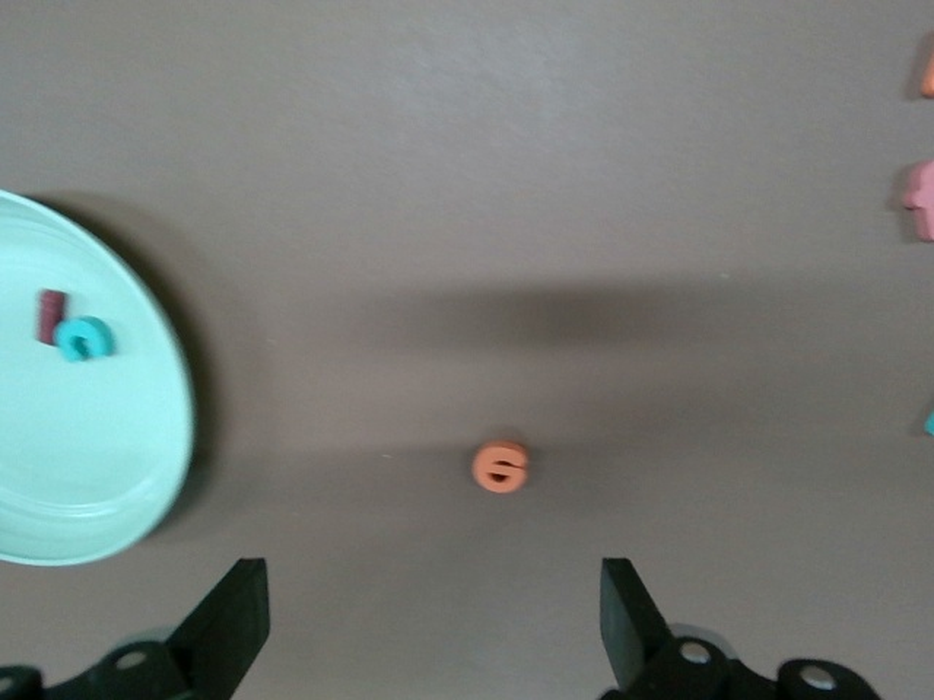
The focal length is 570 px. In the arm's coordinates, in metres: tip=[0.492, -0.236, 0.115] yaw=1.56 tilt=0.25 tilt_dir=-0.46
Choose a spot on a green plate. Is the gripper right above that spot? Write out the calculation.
Green plate: pixel (98, 429)
Going straight down, the gripper lands at: (476, 407)
Offset right in the image ≈ -0.200 m
Offset up in the image ≈ -0.013 m
Image right, in the arm's axes = (cos(yaw), sin(yaw)) = (cos(1.56), sin(1.56)) = (0.011, 1.000)
Image up, in the arm's axes = (-sin(yaw), cos(yaw)) = (-1.000, 0.011)
Move = offset right × image right + offset up × image up = -0.200 × (0.011, 1.000) + (-0.013) × (-1.000, 0.011) = (0.011, -0.200) m
Target = tip + move = (0.492, -0.236) + (0.011, -0.200) = (0.503, -0.436) m
Length of the move = √(0.011² + (-0.200)²) = 0.200 m
Lined up (within 0.02 m)? 0.200 ≥ 0.02, so no
